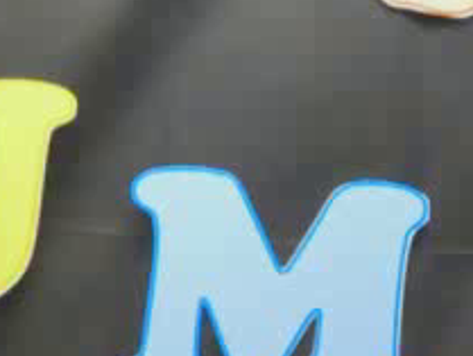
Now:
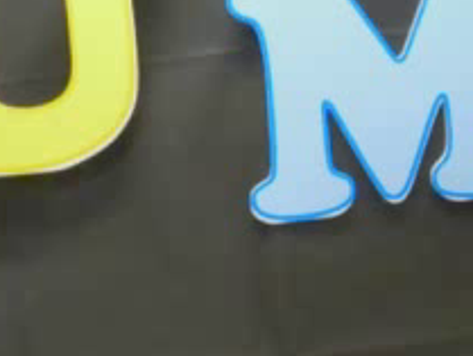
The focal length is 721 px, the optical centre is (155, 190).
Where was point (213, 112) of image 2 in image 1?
[100, 286]
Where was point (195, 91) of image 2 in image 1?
[88, 263]
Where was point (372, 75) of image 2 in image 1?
[254, 281]
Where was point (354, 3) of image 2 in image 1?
[251, 210]
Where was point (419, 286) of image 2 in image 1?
out of view
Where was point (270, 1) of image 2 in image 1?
[172, 195]
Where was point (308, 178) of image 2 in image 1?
out of view
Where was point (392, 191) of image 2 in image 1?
out of view
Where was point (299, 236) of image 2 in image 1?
out of view
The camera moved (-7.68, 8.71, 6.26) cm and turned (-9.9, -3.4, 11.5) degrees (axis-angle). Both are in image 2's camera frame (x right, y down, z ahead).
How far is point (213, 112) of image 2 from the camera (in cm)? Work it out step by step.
Same point in image 1: (100, 286)
Lens distortion: too large to triangulate
Depth ≈ 81.7 cm
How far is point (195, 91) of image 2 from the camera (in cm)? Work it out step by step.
Same point in image 1: (88, 263)
Lens distortion: too large to triangulate
Depth ≈ 81.9 cm
